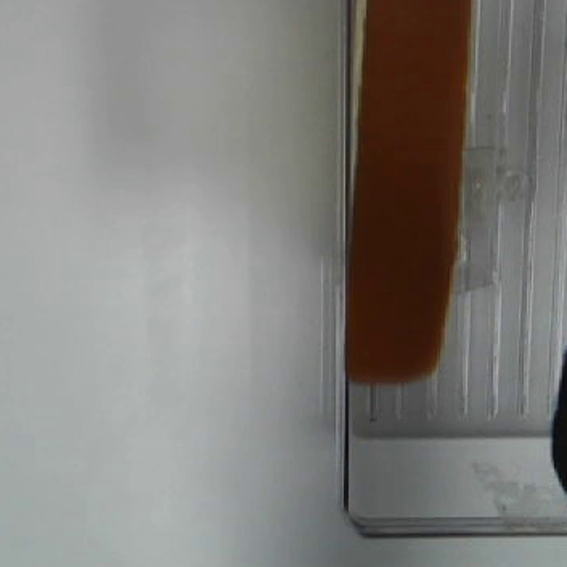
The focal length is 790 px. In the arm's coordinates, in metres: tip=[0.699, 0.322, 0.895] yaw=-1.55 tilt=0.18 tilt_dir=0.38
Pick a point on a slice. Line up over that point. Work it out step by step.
Slice: at (410, 50)
Where the gripper would land: (258, 191)
Offset right in the picture ≈ 0.040 m
Offset up in the picture ≈ 0.052 m
Picture right, in the arm's axes = (cos(yaw), sin(yaw)) = (cos(-1.55), sin(-1.55)) = (0.021, -1.000)
Picture up, in the arm's axes = (-sin(yaw), cos(yaw)) = (1.000, 0.021)
Move = offset right × picture right + offset up × picture up = 0.040 × (0.021, -1.000) + 0.052 × (1.000, 0.021) = (0.053, -0.039) m
Target = tip + move = (0.699, 0.322) + (0.053, -0.039) = (0.752, 0.283) m
Length of the move = √(0.053² + (-0.039)²) = 0.066 m
Lined up to begin with (within 0.02 m)? 0.066 ≥ 0.02, so no
